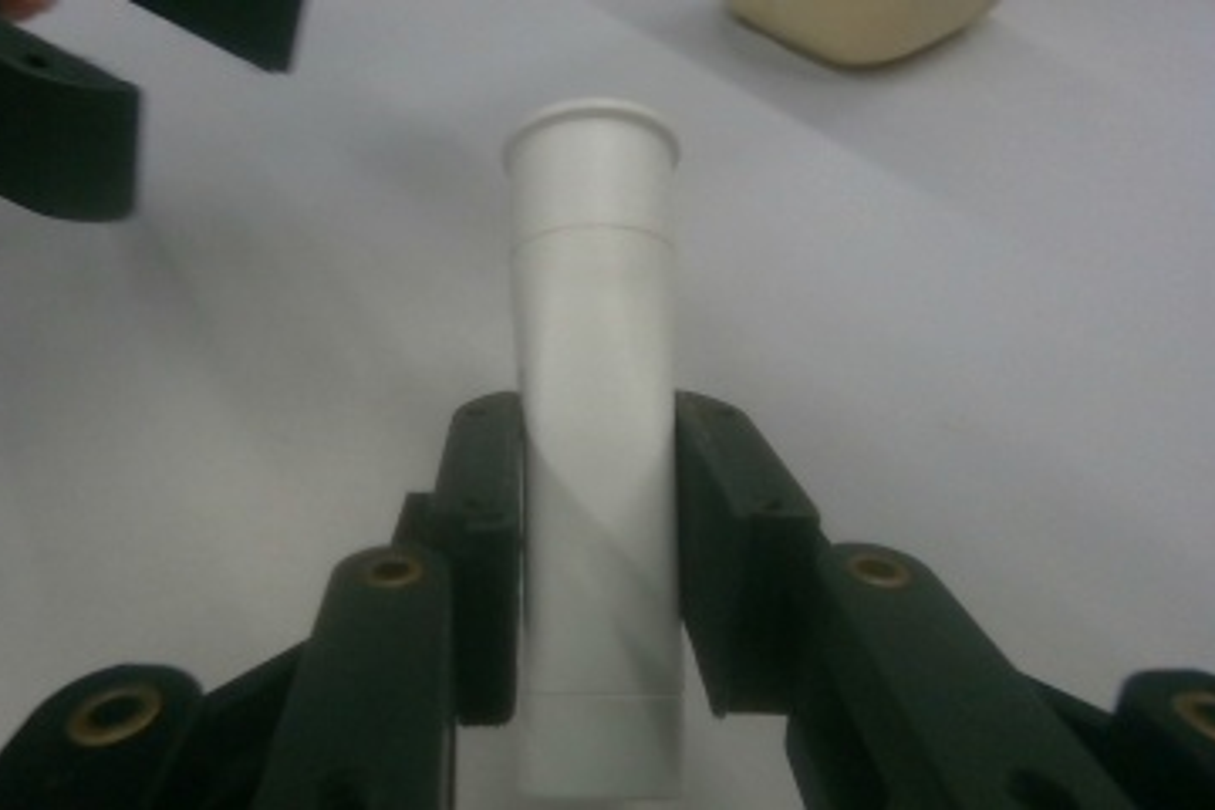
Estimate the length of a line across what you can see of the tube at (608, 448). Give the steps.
Real span: about 1.7 cm
Opposite edges: (526, 449), (671, 448)
Span in pixels = sqrt((671 - 526)^2 + (449 - 448)^2) = 145 px
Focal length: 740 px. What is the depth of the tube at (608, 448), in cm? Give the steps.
Depth = focal length * real span / span in pixels = 740 * 1.7 / 145 = 8.7 cm
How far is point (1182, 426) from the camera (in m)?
0.159
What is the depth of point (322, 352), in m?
0.187
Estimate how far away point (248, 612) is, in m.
0.145
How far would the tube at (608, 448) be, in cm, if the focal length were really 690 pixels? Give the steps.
Depth = focal length * real span / span in pixels = 690 * 1.7 / 145 = 8.1 cm
